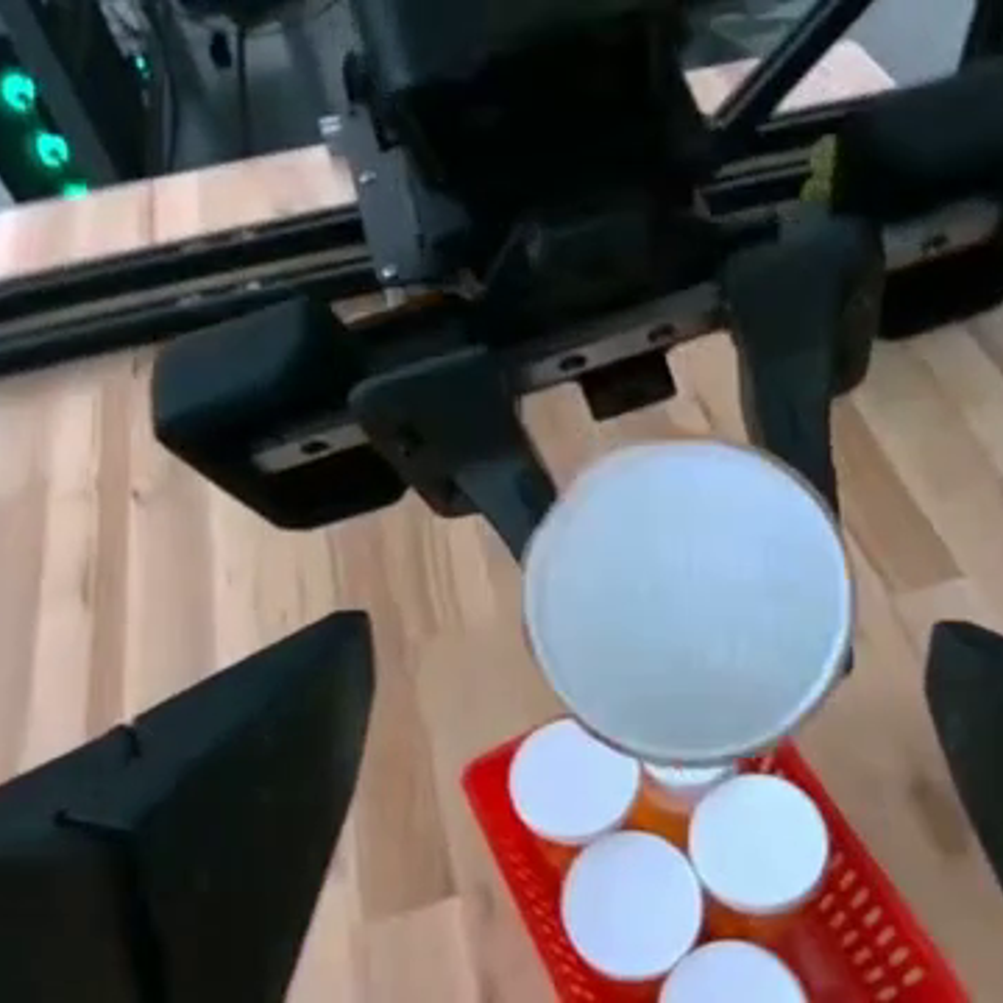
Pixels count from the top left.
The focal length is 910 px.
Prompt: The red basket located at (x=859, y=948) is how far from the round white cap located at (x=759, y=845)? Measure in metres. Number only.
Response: 0.065

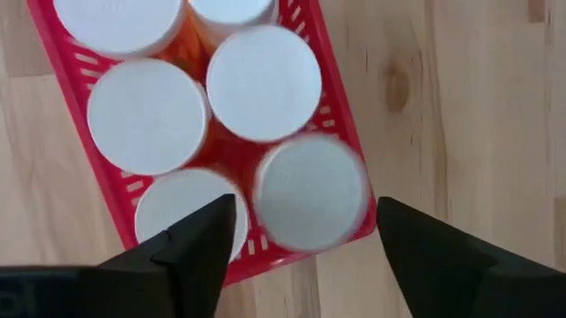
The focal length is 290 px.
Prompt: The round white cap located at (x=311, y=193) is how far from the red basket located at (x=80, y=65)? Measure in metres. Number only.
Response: 0.111

